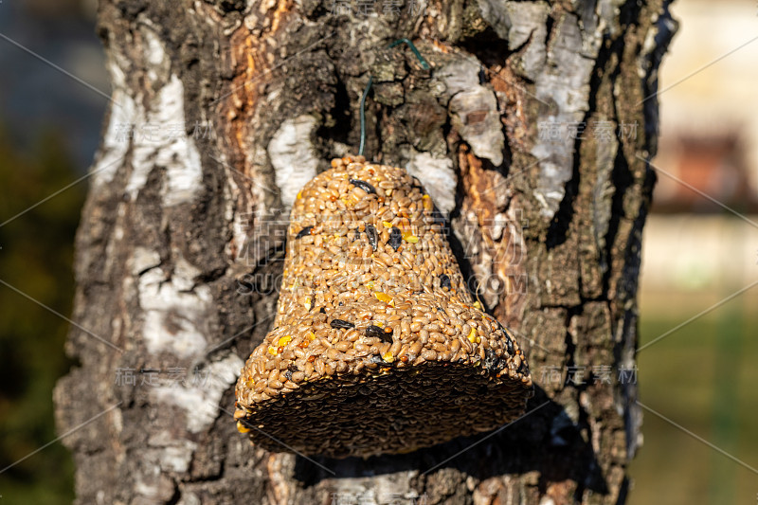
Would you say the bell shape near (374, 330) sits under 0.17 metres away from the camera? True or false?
false
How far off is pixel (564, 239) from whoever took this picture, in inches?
19.5 inches
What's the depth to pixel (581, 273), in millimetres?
494 millimetres
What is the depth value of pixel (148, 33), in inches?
19.7 inches
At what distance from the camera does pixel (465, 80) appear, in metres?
0.476 metres
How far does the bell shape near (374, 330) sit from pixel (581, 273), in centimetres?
13.4 centimetres
